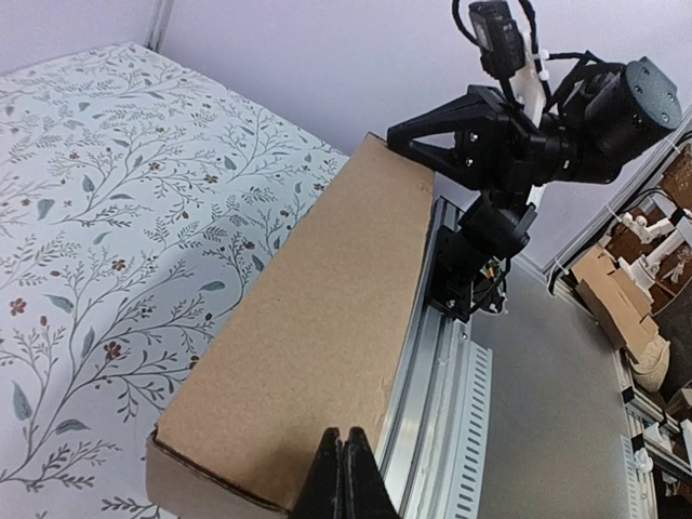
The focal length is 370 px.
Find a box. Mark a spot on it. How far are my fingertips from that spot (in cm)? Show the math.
Where the fingertips would meet: at (343, 444), depth ≈ 9.3 cm
Box: at (301, 362), depth ≈ 11.7 cm
Ahead = object depth − fingertip depth = 11.7 − 9.3 = 2.4 cm
Right of the fingertips ≈ -1.4 cm
Down from the fingertips ≈ -1.7 cm
Total distance = √(ahead² + right² + down²) = √(2.4² + (-1.4)² + (-1.7)²) = 3.3 cm
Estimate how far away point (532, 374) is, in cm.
45.9
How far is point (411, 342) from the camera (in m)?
0.402
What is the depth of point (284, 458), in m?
0.091
